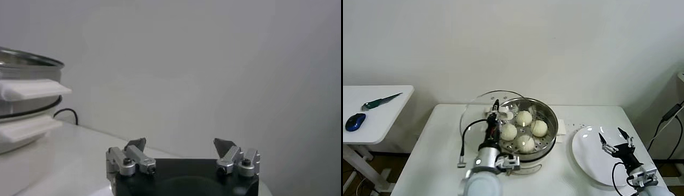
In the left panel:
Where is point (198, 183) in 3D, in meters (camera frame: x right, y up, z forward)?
(0.022, -0.065, 0.134)

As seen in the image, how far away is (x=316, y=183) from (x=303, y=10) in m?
0.45

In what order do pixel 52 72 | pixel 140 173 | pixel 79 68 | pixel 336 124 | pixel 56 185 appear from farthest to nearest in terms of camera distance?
pixel 79 68 → pixel 336 124 → pixel 56 185 → pixel 52 72 → pixel 140 173

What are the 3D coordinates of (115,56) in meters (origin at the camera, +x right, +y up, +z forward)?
(-0.173, 0.131, 0.563)

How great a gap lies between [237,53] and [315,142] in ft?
1.02

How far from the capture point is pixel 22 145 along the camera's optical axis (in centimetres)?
27.9

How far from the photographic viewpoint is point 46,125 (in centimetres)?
27.7

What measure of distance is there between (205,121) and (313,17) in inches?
14.39

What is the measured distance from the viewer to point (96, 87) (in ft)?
1.92

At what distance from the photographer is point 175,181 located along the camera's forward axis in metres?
0.14

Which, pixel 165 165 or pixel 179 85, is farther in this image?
pixel 179 85

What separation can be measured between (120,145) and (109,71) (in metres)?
0.23

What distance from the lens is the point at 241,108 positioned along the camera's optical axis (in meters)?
0.49

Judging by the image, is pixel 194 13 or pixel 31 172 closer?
pixel 31 172

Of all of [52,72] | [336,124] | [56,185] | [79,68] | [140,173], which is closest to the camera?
[140,173]

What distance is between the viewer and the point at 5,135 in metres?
0.22

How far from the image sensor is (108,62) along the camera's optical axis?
1.876 feet

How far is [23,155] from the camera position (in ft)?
0.94

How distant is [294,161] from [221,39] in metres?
0.39

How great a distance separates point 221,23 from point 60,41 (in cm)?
50.9

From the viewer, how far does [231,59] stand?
0.48 m

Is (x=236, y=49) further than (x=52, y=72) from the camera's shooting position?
Yes

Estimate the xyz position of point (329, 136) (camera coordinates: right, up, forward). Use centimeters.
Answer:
(41.3, -10.1, 45.5)
